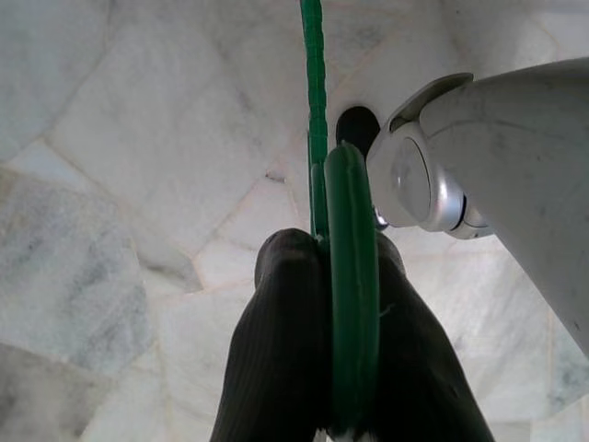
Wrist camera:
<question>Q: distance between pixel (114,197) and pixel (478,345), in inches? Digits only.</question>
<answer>26.9</answer>
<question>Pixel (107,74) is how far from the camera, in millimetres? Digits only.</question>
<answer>581</answer>
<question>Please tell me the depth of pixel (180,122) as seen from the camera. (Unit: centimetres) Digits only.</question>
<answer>59.0</answer>
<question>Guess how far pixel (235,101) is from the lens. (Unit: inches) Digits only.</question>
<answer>22.8</answer>
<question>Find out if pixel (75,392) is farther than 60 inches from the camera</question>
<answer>No</answer>
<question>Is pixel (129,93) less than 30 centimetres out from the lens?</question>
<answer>No</answer>
